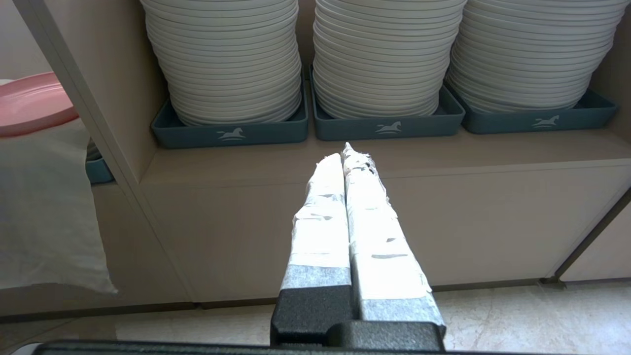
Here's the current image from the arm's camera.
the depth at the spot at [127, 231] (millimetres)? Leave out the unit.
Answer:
525
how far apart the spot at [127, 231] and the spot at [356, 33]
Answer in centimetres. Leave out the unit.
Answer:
48.2
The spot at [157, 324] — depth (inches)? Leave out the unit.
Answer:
27.6
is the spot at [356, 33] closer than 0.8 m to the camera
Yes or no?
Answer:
Yes.
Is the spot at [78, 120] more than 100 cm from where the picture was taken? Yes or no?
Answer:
No.
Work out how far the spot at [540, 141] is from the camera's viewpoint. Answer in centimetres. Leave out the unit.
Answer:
52.7
